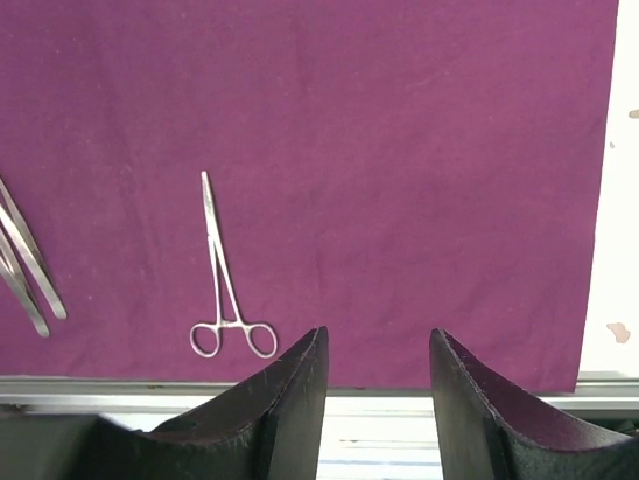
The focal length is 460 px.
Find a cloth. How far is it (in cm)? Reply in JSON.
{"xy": [400, 150], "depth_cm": 28.6}
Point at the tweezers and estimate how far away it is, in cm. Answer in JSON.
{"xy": [12, 220], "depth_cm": 33.9}
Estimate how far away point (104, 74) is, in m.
0.295
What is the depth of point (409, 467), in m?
0.366
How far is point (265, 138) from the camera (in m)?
0.295
